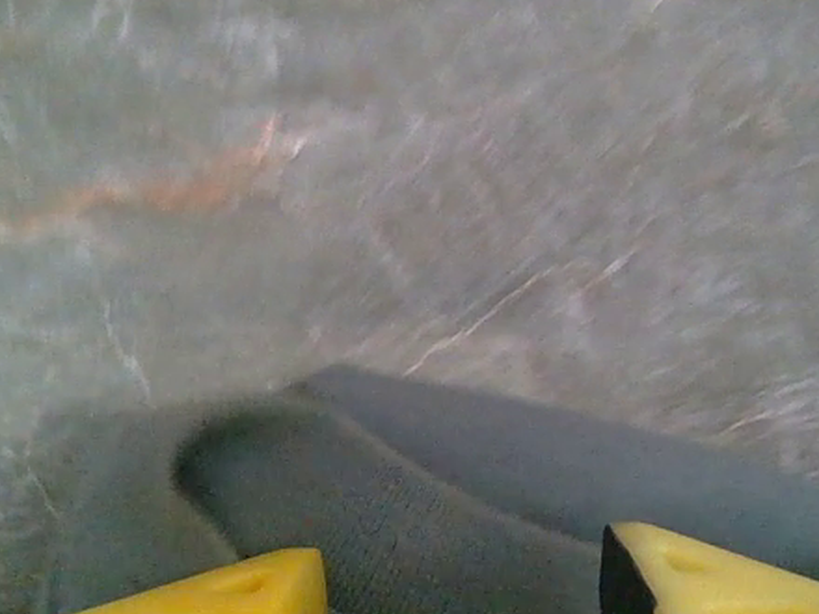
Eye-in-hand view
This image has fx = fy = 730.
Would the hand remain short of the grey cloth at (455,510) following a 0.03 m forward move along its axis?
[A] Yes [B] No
[B] No
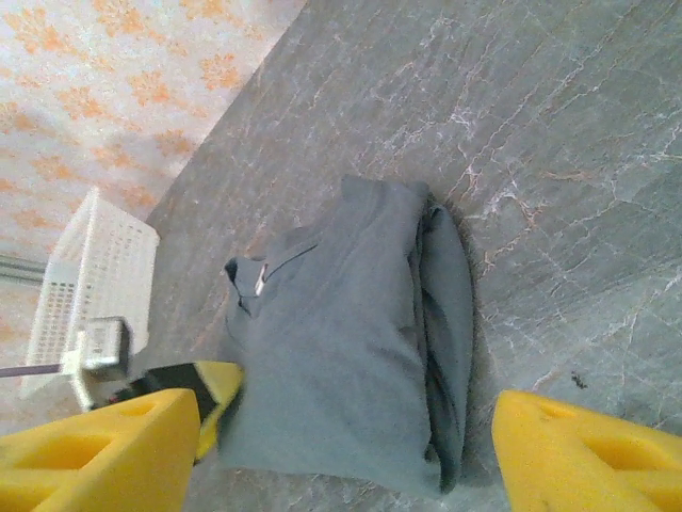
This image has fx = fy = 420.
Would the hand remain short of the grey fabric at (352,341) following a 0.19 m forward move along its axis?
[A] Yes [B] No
[B] No
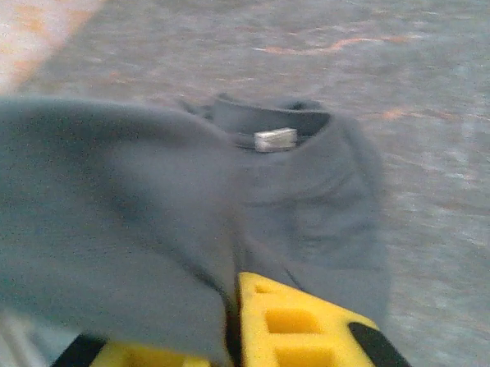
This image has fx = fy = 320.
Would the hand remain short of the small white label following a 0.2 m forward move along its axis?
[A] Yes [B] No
[B] No
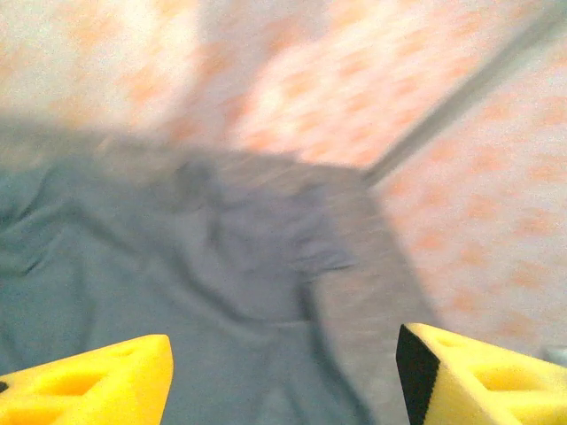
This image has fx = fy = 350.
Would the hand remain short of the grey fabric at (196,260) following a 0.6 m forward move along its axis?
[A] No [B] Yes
[A] No
